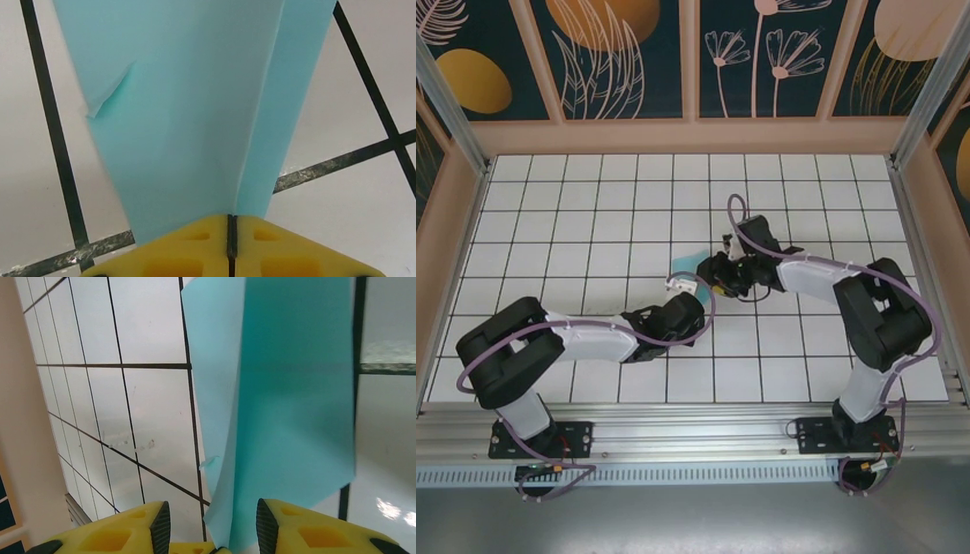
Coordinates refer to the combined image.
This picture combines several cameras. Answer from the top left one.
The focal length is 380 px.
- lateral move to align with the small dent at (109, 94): Left: 39 millimetres.
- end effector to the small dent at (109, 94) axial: 38 millimetres.
